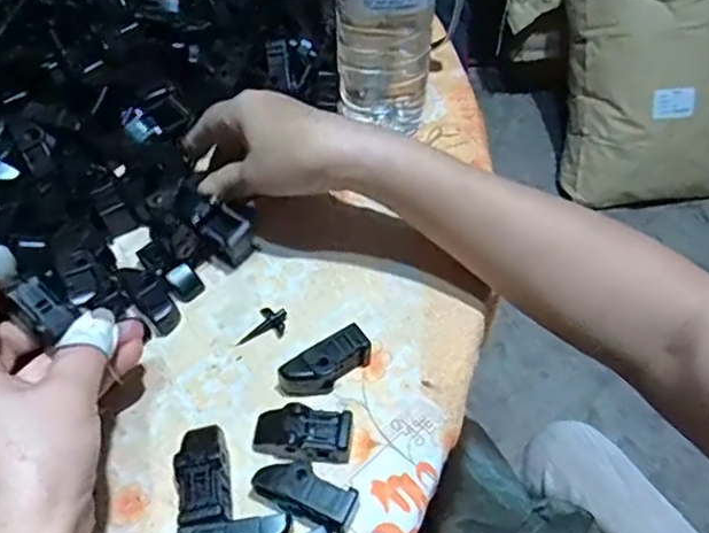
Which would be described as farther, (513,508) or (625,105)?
(625,105)

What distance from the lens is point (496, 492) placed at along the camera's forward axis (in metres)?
0.58

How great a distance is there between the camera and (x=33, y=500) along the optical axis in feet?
0.78

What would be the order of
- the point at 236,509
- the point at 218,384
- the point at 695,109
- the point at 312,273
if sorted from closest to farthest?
the point at 236,509 → the point at 218,384 → the point at 312,273 → the point at 695,109

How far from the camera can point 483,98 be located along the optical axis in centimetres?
187.1

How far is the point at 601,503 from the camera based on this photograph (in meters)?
0.59

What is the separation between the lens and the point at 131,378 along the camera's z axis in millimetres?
362

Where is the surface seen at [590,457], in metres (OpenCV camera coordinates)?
(0.242, 0.196, 0.652)

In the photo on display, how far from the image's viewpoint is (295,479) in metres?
0.30

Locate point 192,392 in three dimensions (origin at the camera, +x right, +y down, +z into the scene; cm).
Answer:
(-8.6, 6.7, 35.7)

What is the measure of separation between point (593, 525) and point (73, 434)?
464 millimetres

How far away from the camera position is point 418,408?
0.35m

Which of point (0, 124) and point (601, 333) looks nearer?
point (601, 333)

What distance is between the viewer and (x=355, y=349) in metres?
0.35

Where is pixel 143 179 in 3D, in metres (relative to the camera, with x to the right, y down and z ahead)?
(-0.132, -0.055, 0.424)

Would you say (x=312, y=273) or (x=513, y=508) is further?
(x=513, y=508)

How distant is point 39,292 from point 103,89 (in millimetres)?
190

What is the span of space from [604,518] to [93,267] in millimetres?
482

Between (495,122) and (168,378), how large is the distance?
1.65 metres

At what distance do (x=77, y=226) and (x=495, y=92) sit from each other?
1663 mm

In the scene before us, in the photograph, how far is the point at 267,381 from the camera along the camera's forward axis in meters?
0.36

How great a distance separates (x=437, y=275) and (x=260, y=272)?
0.11m

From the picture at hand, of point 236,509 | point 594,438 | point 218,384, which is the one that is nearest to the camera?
point 236,509
